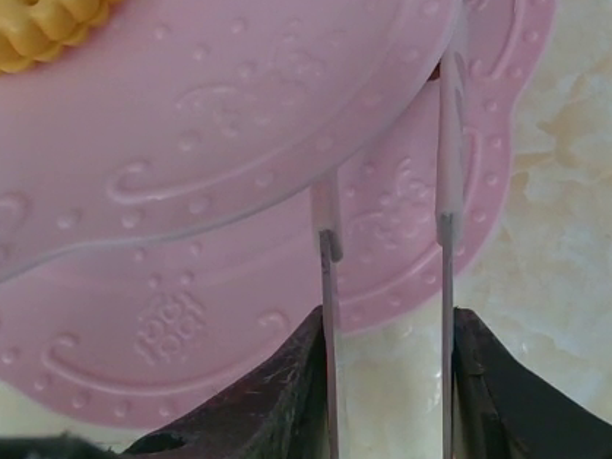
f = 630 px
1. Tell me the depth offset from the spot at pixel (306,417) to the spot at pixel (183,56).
2.4 cm.
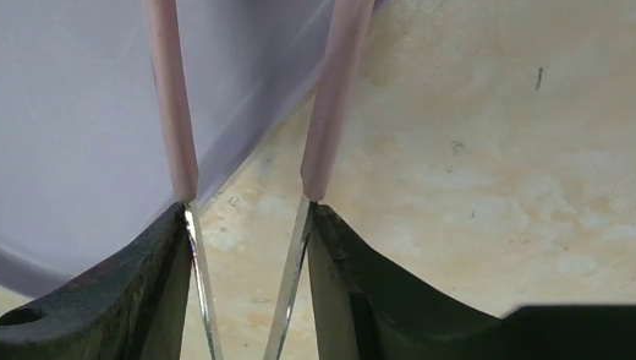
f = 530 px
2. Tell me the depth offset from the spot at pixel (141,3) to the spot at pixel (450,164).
3.9 cm.
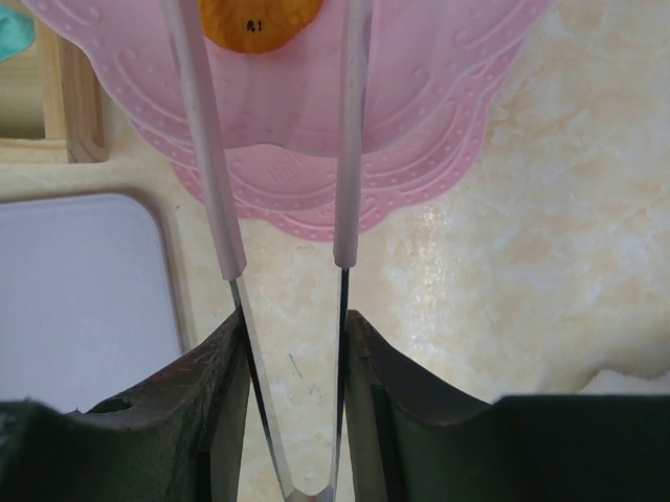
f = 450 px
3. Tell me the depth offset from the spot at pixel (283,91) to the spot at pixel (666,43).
19.5 cm.
